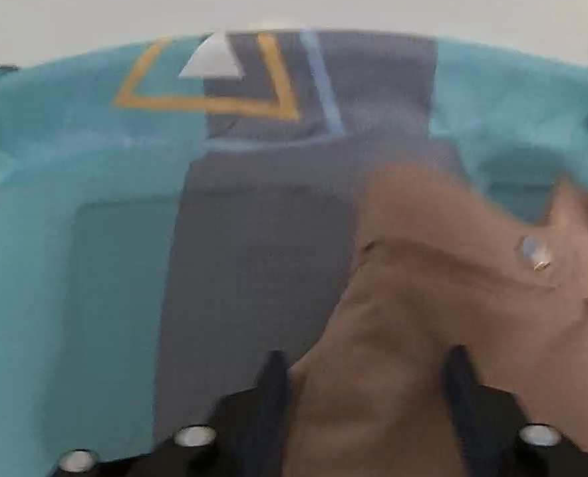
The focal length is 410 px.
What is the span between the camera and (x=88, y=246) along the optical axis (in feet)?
0.68

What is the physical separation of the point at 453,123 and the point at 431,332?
219mm

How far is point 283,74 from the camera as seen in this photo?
0.892ft

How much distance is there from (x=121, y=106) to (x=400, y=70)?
204 mm

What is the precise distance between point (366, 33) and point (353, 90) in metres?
0.04

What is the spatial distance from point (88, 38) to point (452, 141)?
0.27 meters

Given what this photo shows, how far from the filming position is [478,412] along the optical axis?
78 mm

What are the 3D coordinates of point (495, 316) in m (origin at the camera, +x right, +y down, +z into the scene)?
(0.062, 0.024, 0.115)

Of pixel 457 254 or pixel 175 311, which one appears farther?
pixel 175 311

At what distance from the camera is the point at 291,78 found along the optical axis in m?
0.27

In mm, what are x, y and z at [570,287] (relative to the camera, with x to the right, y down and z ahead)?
(98, 17, 122)

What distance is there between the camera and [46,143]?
28.0cm

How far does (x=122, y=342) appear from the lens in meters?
0.17

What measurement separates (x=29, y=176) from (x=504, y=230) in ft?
1.00

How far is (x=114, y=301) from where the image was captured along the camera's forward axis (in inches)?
7.20

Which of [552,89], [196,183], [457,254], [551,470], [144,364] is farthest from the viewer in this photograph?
[552,89]

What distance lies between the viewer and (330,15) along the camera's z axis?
0.832ft

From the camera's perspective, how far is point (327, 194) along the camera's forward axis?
21.9 centimetres

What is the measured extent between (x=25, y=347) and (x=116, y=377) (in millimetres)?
60

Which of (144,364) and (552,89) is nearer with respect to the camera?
(144,364)

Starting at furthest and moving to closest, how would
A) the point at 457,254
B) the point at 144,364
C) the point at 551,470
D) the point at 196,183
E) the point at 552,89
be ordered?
the point at 552,89
the point at 196,183
the point at 144,364
the point at 457,254
the point at 551,470

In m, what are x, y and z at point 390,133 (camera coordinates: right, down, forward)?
(0.064, -0.073, 0.267)
